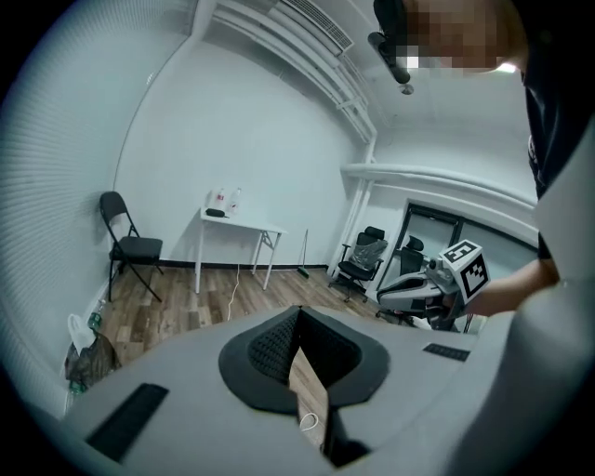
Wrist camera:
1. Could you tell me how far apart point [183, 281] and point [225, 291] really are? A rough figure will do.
My estimate is 0.5 metres.
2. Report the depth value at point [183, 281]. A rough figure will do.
The camera is 1.2 metres from point [183, 281].
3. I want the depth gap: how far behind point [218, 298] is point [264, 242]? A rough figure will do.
Looks like 0.5 metres.
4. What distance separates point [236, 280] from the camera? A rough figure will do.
That's 1.6 metres.
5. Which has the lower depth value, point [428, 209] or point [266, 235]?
point [266, 235]
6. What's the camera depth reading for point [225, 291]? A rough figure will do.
I'd estimate 1.3 metres.
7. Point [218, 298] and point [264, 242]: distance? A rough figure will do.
About 0.8 metres, straight-line.
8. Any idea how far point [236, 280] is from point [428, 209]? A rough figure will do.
Best guess: 3.2 metres.
